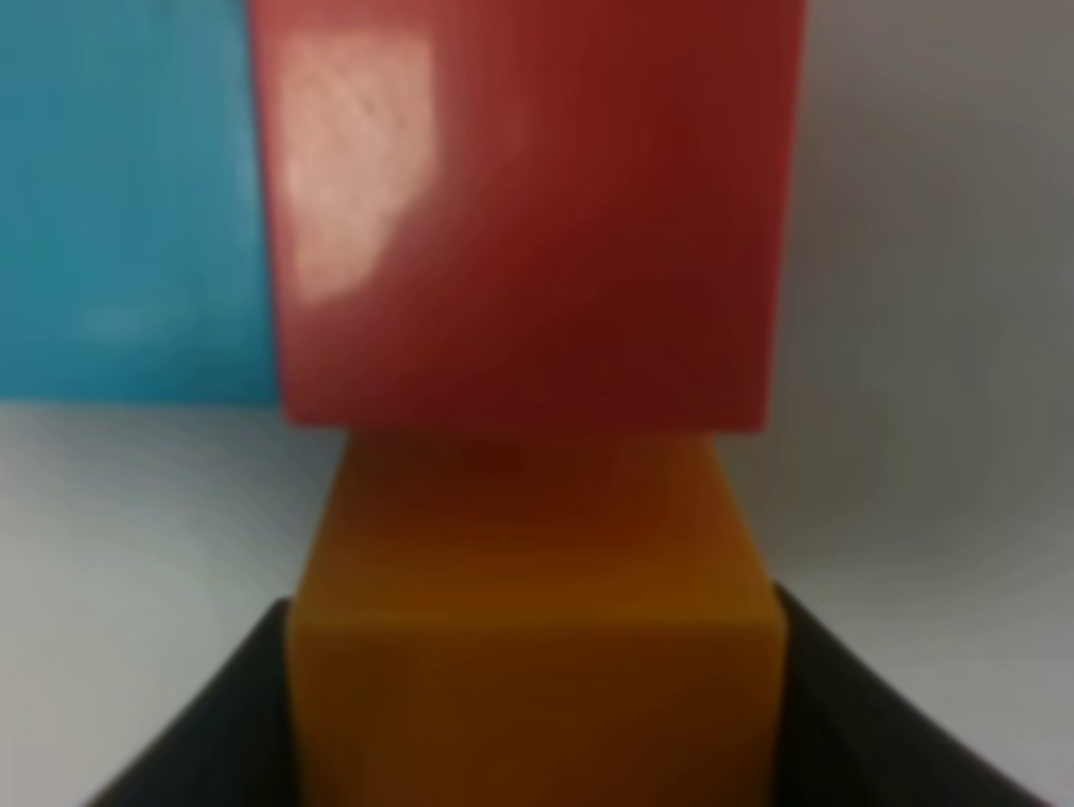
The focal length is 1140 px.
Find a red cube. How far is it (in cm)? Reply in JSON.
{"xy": [522, 171], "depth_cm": 9.0}
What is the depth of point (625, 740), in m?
0.11
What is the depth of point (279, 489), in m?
0.16
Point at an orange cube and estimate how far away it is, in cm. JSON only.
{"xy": [532, 641], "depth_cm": 10.4}
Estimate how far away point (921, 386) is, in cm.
14.1
